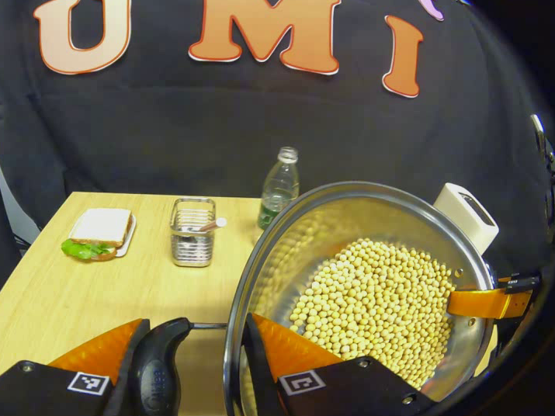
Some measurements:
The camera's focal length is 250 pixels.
| the spot at (114,43) observed depth | 34.6 centimeters |
| the spot at (285,359) observed depth | 8.8 centimeters |
| the spot at (153,351) observed depth | 8.7 centimeters |
| the spot at (320,133) observed depth | 63.5 centimeters |
| the spot at (8,80) observed depth | 25.5 centimeters |
| the spot at (144,78) observed depth | 43.1 centimeters |
| the spot at (55,134) distance from viewpoint | 45.1 centimeters |
